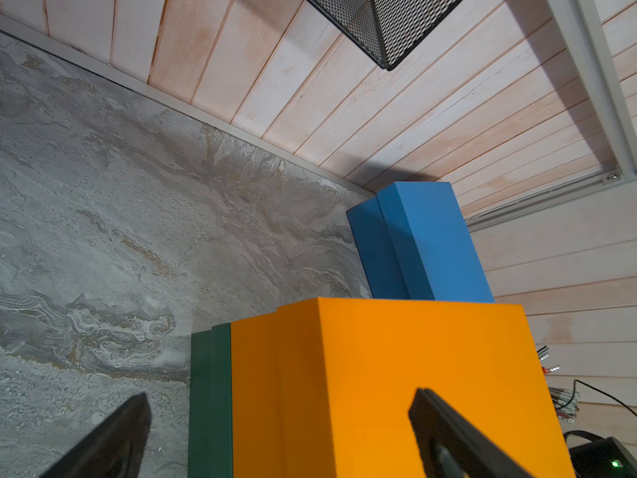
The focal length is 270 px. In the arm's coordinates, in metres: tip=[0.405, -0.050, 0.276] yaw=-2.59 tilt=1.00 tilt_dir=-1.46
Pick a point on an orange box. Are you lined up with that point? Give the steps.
Orange box: pixel (333, 361)
Going straight down, the gripper lands at: (149, 380)
Error right in the picture: about 0.047 m
Error up in the picture: about 0.013 m
Picture right, in the arm's axes = (cos(yaw), sin(yaw)) = (cos(-2.59), sin(-2.59)) = (-0.852, -0.524)
Picture up, in the arm's axes = (-sin(yaw), cos(yaw)) = (0.524, -0.852)
Move = error right * picture right + error up * picture up = 0.047 * (-0.852, -0.524) + 0.013 * (0.524, -0.852) = (-0.033, -0.036) m
Target = tip + move = (0.405, -0.050) + (-0.033, -0.036) = (0.372, -0.086) m
Distance to move = sqrt((-0.033)^2 + (-0.036)^2) = 0.049 m
Lined up (within 0.02 m)? 0.049 >= 0.02, so no
